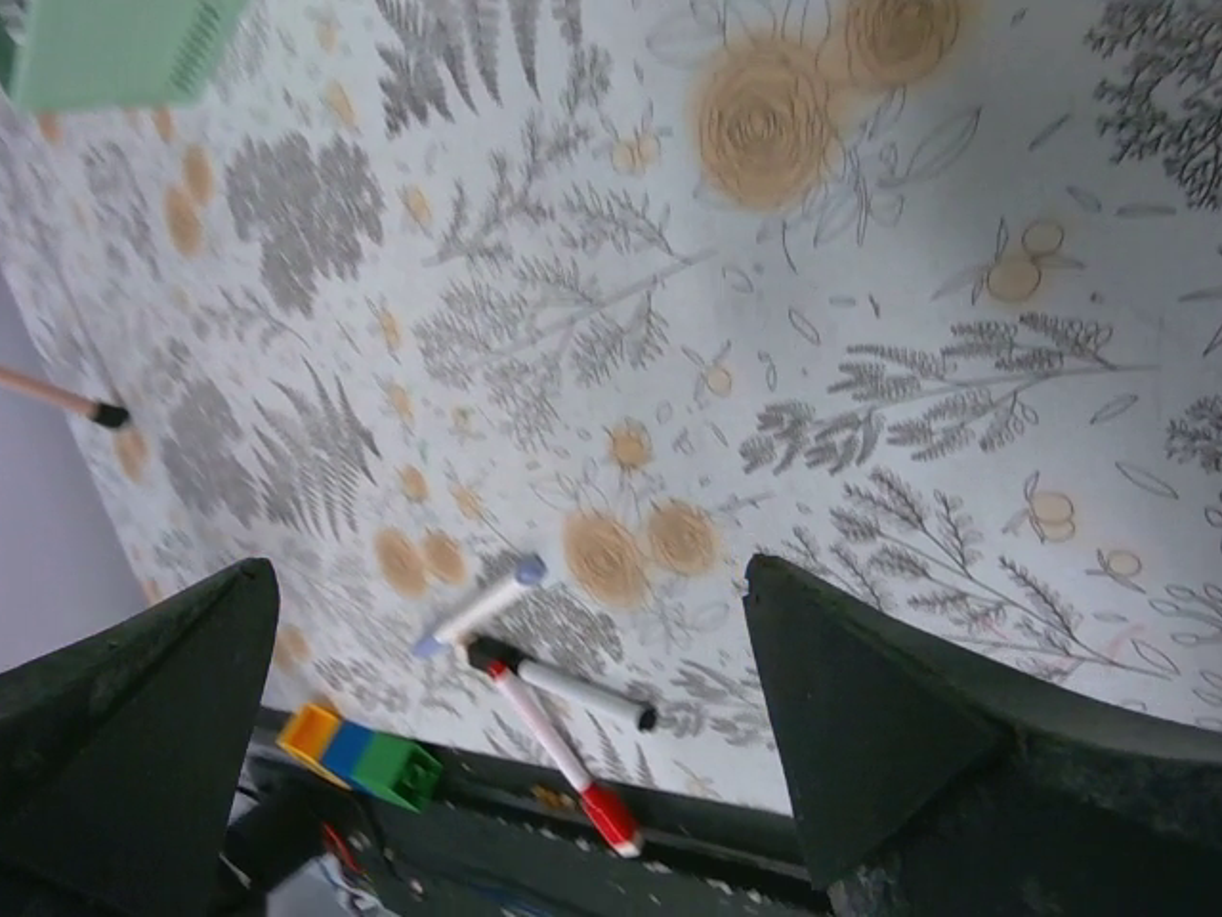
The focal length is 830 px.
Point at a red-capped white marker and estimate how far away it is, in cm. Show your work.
Location: (610, 816)
Endpoints: (497, 661), (637, 855)
Size in the image = √((637 − 497)² + (855 − 661)²) = 239 px
Physical size ≈ 11.1 cm
Distance from the camera = focal length × physical size / size in the image = 830 × 11.1 / 239 = 38.5 cm
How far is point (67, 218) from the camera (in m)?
0.60
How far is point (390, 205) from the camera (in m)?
0.35
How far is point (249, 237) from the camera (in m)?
0.43
